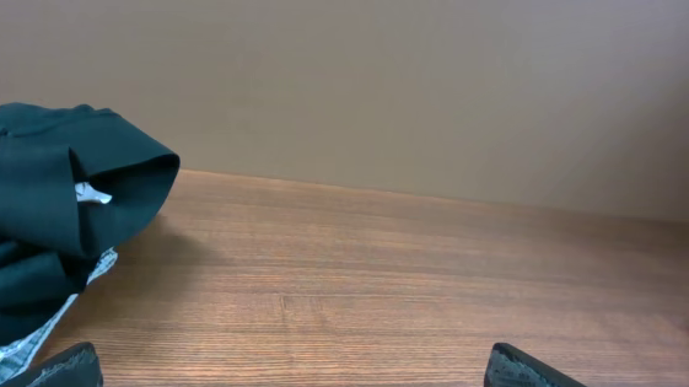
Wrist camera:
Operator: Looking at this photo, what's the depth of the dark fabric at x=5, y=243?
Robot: 23.6 cm.
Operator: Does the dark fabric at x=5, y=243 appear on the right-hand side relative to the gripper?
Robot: No.
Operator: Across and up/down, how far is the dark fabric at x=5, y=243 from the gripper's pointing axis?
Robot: Left: 17.3 cm and down: 4.3 cm.
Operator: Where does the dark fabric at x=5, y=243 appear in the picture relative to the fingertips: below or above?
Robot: Above.
